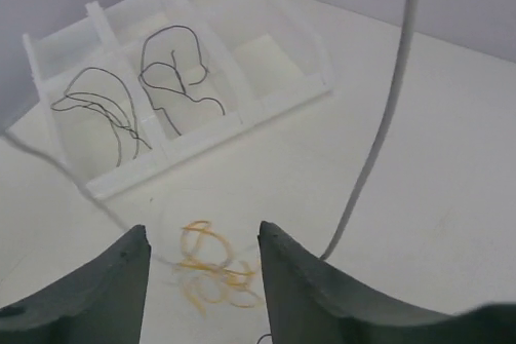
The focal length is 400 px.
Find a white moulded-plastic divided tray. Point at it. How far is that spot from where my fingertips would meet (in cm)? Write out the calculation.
Where the fingertips would meet: pixel (203, 232), depth ≈ 14.9 cm
White moulded-plastic divided tray: pixel (172, 71), depth ≈ 60.2 cm
Ahead = object depth - fingertip depth = 60.2 - 14.9 = 45.3 cm
Right of the fingertips ≈ -5.1 cm
Down from the fingertips ≈ -18.9 cm
Total distance = sqrt(ahead^2 + right^2 + down^2) = sqrt(45.3^2 + (-5.1)^2 + (-18.9)^2) = 49.3 cm
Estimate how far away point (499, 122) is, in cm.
47.9
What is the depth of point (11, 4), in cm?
61.5
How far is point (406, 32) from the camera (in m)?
0.560
